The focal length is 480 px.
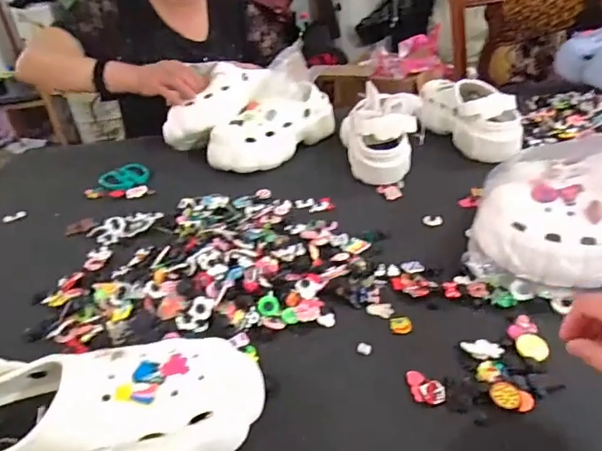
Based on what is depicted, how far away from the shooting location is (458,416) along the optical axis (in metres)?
0.44

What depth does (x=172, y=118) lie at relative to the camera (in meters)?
0.88

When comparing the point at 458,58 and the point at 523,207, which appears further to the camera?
the point at 458,58

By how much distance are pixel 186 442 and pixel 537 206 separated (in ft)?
1.46

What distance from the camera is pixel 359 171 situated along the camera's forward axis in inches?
31.11

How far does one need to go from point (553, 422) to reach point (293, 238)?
381 mm

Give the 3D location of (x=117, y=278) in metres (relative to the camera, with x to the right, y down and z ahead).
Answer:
(-0.243, 0.070, 0.635)

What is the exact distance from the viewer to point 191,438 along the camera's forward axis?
1.283ft

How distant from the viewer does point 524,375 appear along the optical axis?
1.515 ft

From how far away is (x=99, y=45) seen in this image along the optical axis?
999mm

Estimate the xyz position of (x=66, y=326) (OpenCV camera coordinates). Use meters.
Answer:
(-0.278, 0.120, 0.569)

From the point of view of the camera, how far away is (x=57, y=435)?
354 mm

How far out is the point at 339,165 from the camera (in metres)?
0.86

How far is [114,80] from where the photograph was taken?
0.88m

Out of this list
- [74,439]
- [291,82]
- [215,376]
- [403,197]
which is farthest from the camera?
[291,82]

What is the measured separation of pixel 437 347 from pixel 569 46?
832mm

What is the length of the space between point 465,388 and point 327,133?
0.61 metres

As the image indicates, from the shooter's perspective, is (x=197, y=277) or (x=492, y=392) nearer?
(x=492, y=392)

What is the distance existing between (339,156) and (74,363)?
60.4cm

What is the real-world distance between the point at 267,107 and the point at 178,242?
33.5 cm

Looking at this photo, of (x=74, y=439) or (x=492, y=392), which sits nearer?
(x=74, y=439)

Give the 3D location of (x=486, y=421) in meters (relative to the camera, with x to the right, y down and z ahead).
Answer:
(0.165, 0.174, 0.426)

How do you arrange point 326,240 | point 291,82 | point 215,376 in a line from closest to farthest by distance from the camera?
1. point 215,376
2. point 326,240
3. point 291,82
